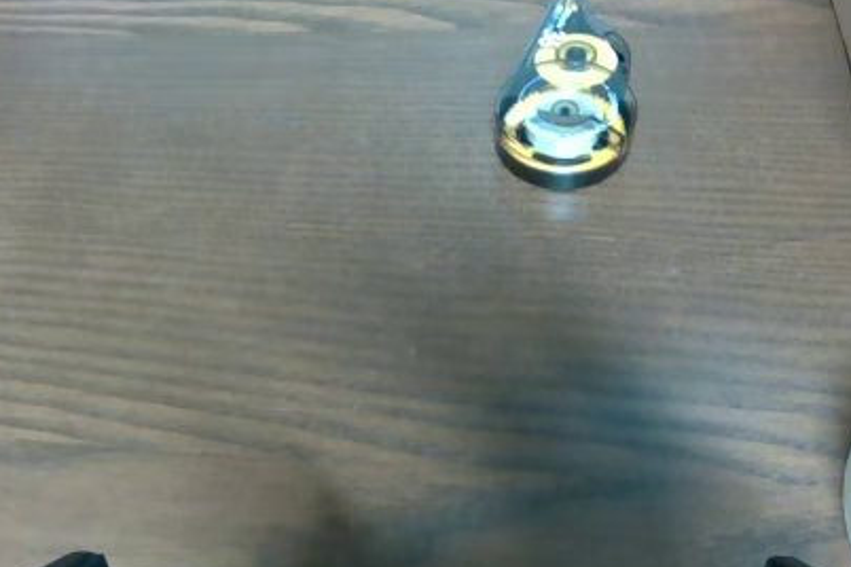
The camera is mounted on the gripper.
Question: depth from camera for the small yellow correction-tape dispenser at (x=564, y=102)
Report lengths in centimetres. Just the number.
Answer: 22.7

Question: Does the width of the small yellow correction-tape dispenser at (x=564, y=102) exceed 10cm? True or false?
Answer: False.

